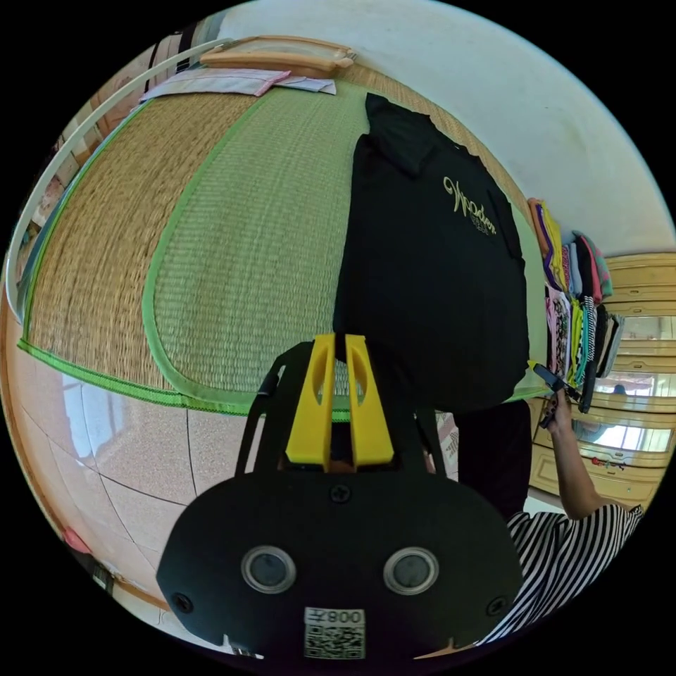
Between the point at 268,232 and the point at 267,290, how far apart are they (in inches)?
2.81

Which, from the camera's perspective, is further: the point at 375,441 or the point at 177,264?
the point at 177,264

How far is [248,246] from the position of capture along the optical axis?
0.621 feet

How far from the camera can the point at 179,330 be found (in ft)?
0.522

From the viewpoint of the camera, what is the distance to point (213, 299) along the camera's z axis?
0.575 feet

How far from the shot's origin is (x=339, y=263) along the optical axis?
231mm

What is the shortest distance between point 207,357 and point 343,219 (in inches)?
9.21

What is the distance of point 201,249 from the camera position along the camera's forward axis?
167mm

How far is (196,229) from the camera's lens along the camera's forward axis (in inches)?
6.44

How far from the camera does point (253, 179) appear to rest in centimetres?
18.6

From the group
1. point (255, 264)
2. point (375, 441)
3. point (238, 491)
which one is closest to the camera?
point (238, 491)

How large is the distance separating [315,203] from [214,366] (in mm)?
229

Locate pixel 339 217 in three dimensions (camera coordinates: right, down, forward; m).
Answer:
(-0.003, -0.168, 0.231)

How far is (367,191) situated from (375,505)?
0.339 m

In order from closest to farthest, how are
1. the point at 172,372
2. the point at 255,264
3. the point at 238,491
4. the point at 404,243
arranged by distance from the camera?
1. the point at 238,491
2. the point at 172,372
3. the point at 255,264
4. the point at 404,243

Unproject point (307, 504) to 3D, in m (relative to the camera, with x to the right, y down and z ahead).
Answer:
(-0.009, 0.044, 0.044)

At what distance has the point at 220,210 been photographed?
6.79 inches

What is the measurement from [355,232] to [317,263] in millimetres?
74

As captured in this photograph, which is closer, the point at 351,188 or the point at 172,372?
the point at 172,372

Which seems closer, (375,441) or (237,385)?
(375,441)

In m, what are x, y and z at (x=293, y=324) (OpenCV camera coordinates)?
(-0.050, -0.022, 0.208)

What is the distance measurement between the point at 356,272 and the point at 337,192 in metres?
0.126

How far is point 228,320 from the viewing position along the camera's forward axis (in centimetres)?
18.2
